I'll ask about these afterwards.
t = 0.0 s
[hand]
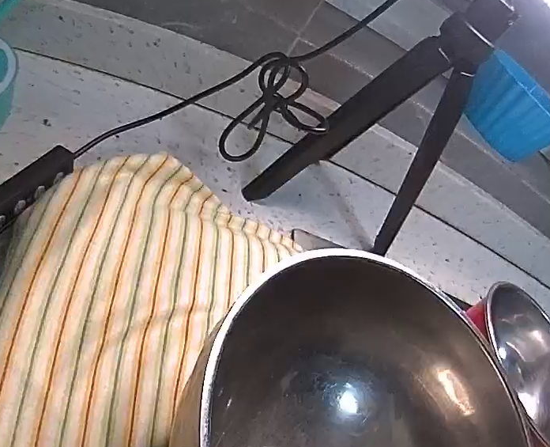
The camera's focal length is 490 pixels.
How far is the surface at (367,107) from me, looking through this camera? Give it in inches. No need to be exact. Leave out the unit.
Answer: 11
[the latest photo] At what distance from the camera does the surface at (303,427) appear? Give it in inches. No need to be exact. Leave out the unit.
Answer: 6
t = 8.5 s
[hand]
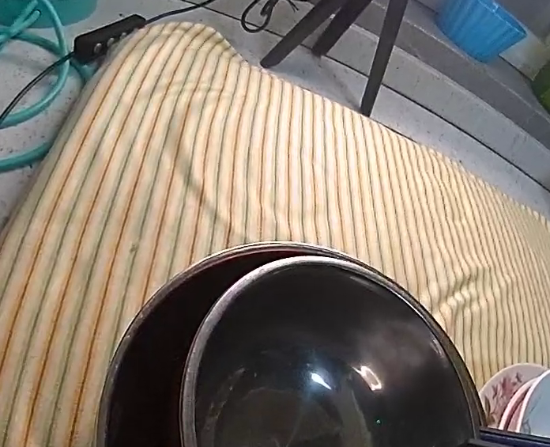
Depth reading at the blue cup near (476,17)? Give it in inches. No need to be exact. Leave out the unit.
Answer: 19
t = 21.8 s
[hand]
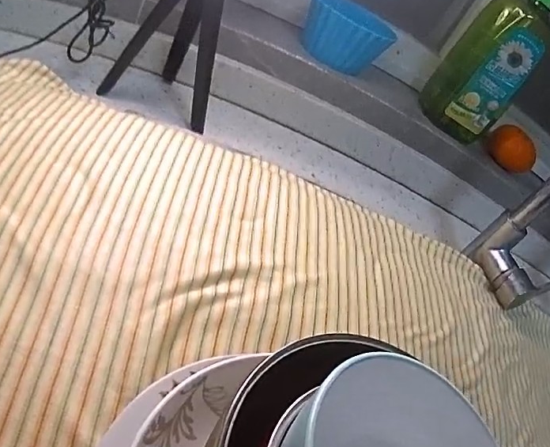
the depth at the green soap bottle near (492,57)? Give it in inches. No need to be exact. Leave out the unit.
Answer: 21
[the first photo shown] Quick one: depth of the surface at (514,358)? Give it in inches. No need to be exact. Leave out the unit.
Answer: 11
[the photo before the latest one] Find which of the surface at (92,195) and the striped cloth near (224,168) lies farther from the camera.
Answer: striped cloth near (224,168)
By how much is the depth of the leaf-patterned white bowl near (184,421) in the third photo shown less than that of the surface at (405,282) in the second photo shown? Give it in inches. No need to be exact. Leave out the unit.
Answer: 4
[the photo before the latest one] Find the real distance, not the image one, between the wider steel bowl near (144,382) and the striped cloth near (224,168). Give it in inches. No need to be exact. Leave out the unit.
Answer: 7
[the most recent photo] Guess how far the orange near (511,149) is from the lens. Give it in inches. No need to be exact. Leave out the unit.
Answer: 24
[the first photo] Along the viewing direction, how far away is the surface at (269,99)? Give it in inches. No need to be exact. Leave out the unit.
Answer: 10
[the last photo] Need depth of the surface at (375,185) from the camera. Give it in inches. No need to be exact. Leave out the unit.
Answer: 23
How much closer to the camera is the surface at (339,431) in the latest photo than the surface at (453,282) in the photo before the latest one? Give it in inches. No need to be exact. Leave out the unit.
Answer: 7
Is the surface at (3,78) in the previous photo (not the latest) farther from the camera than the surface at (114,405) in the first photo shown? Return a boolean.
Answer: true
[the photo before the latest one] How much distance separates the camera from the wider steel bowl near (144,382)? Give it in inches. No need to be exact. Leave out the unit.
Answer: 5
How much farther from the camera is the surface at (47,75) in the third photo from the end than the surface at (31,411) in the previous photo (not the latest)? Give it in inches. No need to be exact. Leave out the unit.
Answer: 6
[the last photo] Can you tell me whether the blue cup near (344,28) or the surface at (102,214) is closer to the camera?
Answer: surface at (102,214)
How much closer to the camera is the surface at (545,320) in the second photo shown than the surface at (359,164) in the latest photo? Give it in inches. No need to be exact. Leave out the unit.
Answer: 10
